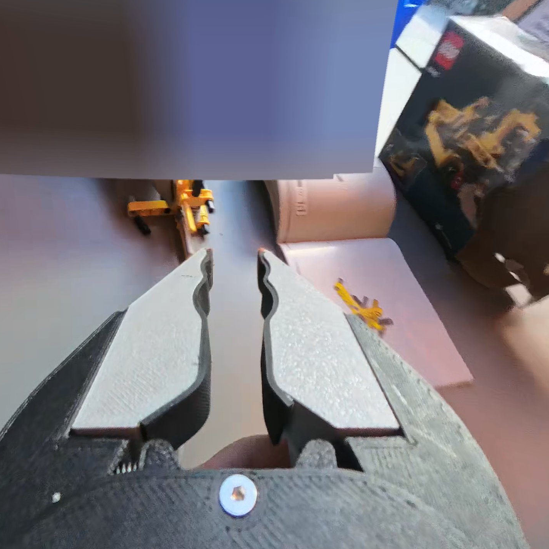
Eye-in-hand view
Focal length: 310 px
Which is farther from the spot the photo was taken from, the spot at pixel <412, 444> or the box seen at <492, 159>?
the box seen at <492, 159>
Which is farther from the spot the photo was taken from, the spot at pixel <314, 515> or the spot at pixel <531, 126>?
the spot at pixel <531, 126>
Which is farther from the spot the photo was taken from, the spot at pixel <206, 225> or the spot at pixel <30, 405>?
the spot at pixel <206, 225>
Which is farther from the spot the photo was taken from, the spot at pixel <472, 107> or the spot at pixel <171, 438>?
the spot at pixel <472, 107>
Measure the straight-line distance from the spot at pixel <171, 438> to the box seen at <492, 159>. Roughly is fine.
around 27 centimetres
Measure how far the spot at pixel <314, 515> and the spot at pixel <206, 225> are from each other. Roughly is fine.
around 19 centimetres
